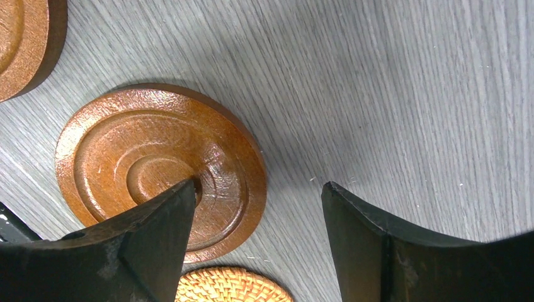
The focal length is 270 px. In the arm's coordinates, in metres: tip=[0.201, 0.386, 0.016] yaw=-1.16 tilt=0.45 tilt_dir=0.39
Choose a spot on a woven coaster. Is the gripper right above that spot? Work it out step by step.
Woven coaster: at (217, 284)
Where the gripper would land: (258, 187)
Offset right in the picture ~ -0.028 m
Offset up in the picture ~ -0.078 m
Picture right, in the arm's axes = (cos(yaw), sin(yaw)) = (cos(-1.16), sin(-1.16)) = (0.399, -0.917)
Picture up, in the arm's axes = (-sin(yaw), cos(yaw)) = (0.917, 0.399)
Move = offset right * picture right + offset up * picture up = -0.028 * (0.399, -0.917) + (-0.078) * (0.917, 0.399) = (-0.083, -0.005) m
New position = tip + move = (0.201, 0.386) + (-0.083, -0.005) = (0.118, 0.381) m
Distance to move = sqrt((-0.083)**2 + (-0.005)**2) = 0.083 m
Lined up (within 0.02 m)? 0.083 >= 0.02, so no
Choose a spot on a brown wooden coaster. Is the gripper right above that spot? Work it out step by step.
Brown wooden coaster: at (152, 136)
Where the gripper would land: (258, 187)
Offset right in the picture ~ -0.051 m
Offset up in the picture ~ 0.031 m
Picture right, in the arm's axes = (cos(yaw), sin(yaw)) = (cos(-1.16), sin(-1.16)) = (0.399, -0.917)
Picture up, in the arm's axes = (-sin(yaw), cos(yaw)) = (0.917, 0.399)
Move = offset right * picture right + offset up * picture up = -0.051 * (0.399, -0.917) + 0.031 * (0.917, 0.399) = (0.008, 0.059) m
New position = tip + move = (0.201, 0.386) + (0.008, 0.059) = (0.209, 0.445) m
Distance to move = sqrt(0.008**2 + 0.059**2) = 0.060 m
Lined up (within 0.02 m)? 0.060 >= 0.02, so no
